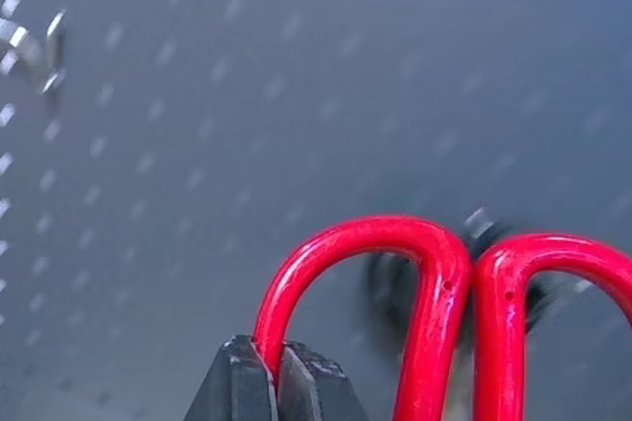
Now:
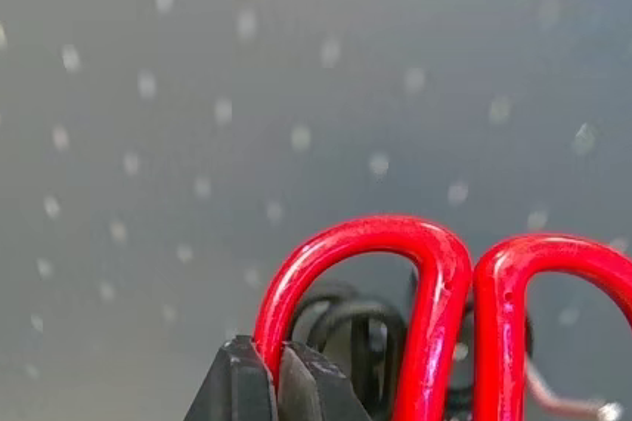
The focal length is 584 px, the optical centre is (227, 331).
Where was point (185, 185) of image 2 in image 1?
[294, 156]
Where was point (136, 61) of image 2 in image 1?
[264, 68]
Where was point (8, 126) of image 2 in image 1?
[165, 117]
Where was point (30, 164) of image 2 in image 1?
[179, 145]
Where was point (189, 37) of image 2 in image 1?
[304, 51]
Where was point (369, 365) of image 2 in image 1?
hidden
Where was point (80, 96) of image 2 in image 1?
[221, 94]
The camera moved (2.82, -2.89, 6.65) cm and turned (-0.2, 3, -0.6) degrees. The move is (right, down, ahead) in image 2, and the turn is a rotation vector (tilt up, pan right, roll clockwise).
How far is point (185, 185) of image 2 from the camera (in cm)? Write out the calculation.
Same point in image 1: (294, 156)
Lens distortion: small
With the camera's turn undone = (294, 156) rotated by (0.2, -3, 0.6) degrees = (265, 155)
Disparity in x = 265 - 185 = 80 px
Pixels from centre = 265 - 227 = 38 px
Depth = (focal length × move right - pixels from centre × move ahead) / disparity = (584 × 2.82 - 38 × 6.65) / 80 = (1646.88 - 252.7) / 80 = 1394.18 / 80 = 17.4 cm
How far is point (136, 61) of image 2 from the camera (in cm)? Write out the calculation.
Same point in image 1: (264, 68)
Lens distortion: small
With the camera's turn undone = (264, 68) rotated by (0.2, -3, 0.6) degrees = (236, 66)
Disparity in x = 236 - 136 = 100 px
Pixels from centre = 236 - 227 = 9 px
Depth = (focal length × move right - pixels from centre × move ahead) / disparity = (584 × 2.82 - 9 × 6.65) / 100 = (1646.88 - 59.85) / 100 = 1587.03 / 100 = 15.9 cm
